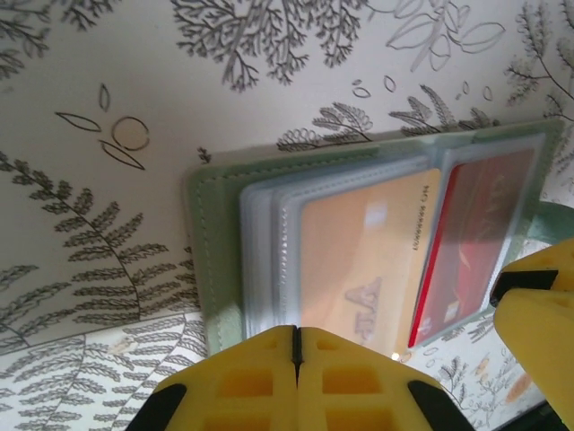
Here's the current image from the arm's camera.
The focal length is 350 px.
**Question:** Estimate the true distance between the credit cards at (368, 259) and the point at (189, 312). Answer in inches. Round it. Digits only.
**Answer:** 2

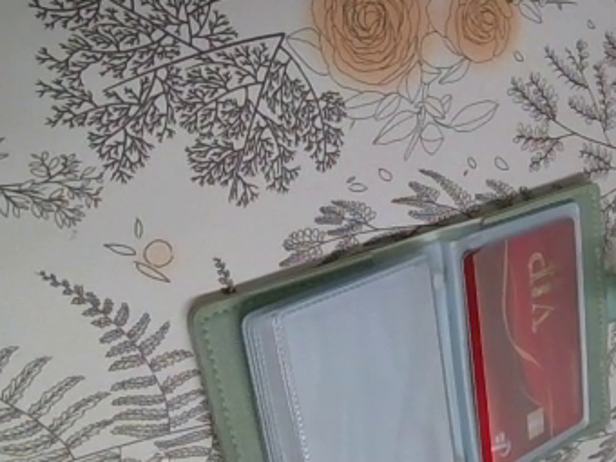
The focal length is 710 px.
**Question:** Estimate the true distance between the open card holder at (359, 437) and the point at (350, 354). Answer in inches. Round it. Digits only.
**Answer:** 1

